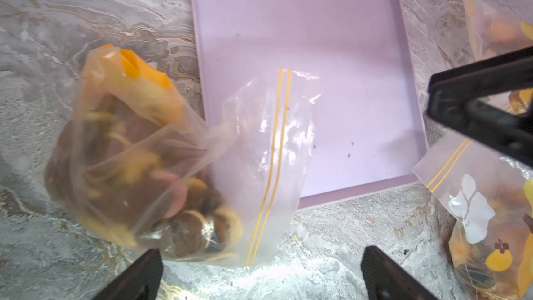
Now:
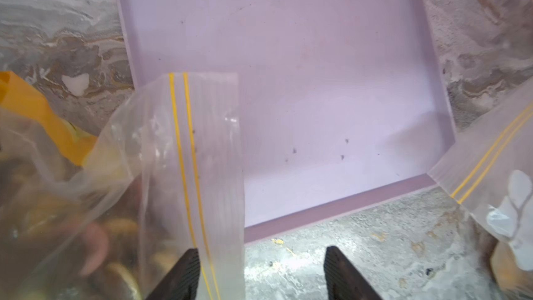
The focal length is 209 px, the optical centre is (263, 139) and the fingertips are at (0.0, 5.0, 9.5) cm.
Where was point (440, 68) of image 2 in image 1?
[418, 98]
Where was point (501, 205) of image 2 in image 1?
[457, 195]
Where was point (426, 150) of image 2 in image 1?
[407, 157]
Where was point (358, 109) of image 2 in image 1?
[361, 121]
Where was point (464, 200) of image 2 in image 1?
[435, 189]
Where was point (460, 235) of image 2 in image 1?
[427, 225]
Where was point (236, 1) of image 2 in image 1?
[278, 25]
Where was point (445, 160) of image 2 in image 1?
[423, 162]
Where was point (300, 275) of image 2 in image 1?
[312, 248]
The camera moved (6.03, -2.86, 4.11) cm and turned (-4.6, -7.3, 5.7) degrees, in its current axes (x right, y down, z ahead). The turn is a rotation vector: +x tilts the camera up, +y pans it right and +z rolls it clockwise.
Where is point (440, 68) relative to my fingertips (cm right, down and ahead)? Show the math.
Same point in image 1: (418, 98)
Lens distortion: small
Corrected for the turn = (418, 98) rotated by (4.6, 7.3, -5.7) degrees = (462, 56)
Disparity in x = 462 - 440 = 22 px
Pixels from centre = 462 - 263 = 199 px
Depth = (focal length * move right - pixels from centre * move ahead) / disparity = (209 * 6.03 - 199 * 4.11) / 22 = (1260.27 - 817.89) / 22 = 442.38 / 22 = 20.1 cm
Right of the camera ≈ 17.1 cm
Down from the camera ≈ -6.4 cm
Offset = (right, down, depth) - fingertips = (17.1, -6.4, 20.1) - (0.0, 5.0, 9.5) = (17.1, -11.4, 10.6) cm
Would the fingertips close on that exact spot? no
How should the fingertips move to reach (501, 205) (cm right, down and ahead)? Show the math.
Same point in image 1: (457, 195)
Lens distortion: small
Corrected for the turn = (457, 195) rotated by (4.6, 7.3, -5.7) degrees = (514, 161)
Disparity in y = 161 - 205 = -44 px
Pixels from centre = 161 - 139 = 22 px
Depth = (focal length * move down - pixels from centre * move ahead) / disparity = (209 * (-2.86) - 22 * 4.11) / (-44) = (-597.74 - 90.42) / (-44) = -688.16 / (-44) = 15.6 cm
Right of the camera ≈ 17.9 cm
Down from the camera ≈ 4.6 cm
Offset = (right, down, depth) - fingertips = (17.9, 4.6, 15.6) - (0.0, 5.0, 9.5) = (17.9, -0.4, 6.1) cm
Would the fingertips close on that exact spot? no
